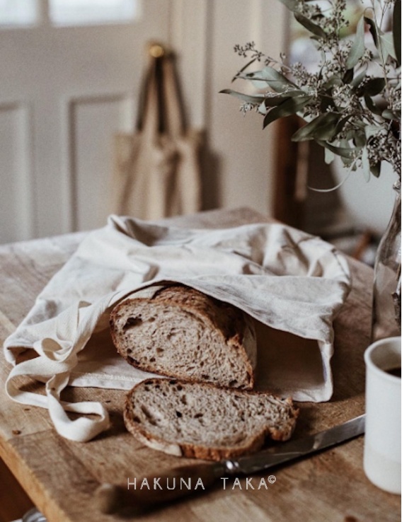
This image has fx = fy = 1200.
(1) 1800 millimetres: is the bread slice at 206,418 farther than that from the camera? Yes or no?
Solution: No
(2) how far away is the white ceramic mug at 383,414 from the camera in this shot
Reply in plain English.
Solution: The picture puts the white ceramic mug at 383,414 at a depth of 879 millimetres.
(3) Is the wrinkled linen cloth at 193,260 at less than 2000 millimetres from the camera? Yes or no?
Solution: Yes
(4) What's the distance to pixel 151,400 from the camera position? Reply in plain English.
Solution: As far as I can tell, pixel 151,400 is 998 millimetres from the camera.
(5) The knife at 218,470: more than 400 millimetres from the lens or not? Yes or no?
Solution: Yes
